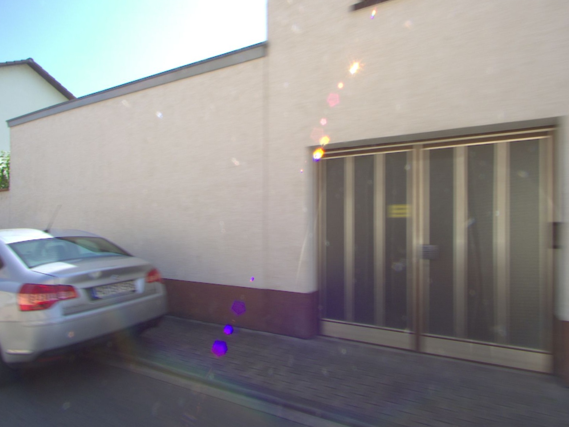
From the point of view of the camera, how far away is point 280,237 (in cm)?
489

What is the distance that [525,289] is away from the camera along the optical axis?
3749 millimetres

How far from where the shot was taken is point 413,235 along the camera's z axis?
14.9ft

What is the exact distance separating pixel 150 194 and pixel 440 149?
4602 millimetres

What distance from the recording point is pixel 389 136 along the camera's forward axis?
4.24 meters

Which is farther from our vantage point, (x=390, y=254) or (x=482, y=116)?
(x=390, y=254)

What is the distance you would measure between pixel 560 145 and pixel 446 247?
1.45 meters

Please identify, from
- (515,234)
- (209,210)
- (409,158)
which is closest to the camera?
(515,234)

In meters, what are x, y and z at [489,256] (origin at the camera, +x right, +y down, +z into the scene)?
(2.22, 0.44, 3.92)

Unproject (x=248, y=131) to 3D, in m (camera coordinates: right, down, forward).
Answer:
(-0.53, -1.14, 5.17)

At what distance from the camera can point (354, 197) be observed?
4695mm

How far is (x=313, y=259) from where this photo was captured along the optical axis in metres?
4.84

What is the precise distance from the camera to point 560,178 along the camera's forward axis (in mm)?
3638

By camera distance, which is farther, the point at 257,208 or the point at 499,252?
the point at 257,208

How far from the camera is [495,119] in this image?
12.2ft

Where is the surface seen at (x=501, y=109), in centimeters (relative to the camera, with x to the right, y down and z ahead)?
(221, -102, 373)

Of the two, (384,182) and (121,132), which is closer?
(384,182)

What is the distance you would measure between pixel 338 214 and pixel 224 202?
172 cm

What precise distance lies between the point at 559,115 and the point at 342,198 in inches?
92.4

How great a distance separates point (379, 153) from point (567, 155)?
5.97 ft

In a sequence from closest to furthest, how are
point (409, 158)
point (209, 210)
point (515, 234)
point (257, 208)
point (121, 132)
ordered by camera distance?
1. point (515, 234)
2. point (409, 158)
3. point (257, 208)
4. point (209, 210)
5. point (121, 132)

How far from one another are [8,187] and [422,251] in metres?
9.54

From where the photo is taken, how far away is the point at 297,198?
15.7ft
